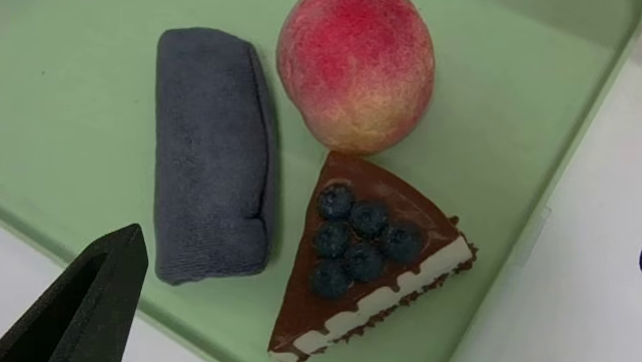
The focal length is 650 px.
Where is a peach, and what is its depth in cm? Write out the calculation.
Location: (355, 44)
Endpoints: (294, 103), (424, 22)
Apparent size = sqrt((424 - 294)**2 + (103 - 22)**2) = 153 px
Real size ~ 6.6 cm
Depth = focal length * real size / apparent size = 650 * 6.6 / 153 = 28.0 cm
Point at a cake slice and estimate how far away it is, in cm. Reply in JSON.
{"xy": [386, 247], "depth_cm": 25.8}
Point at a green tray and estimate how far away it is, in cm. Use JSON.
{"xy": [12, 101], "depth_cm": 37.9}
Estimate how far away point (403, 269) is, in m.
0.261
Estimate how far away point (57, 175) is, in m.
0.359
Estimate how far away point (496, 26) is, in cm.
32.6
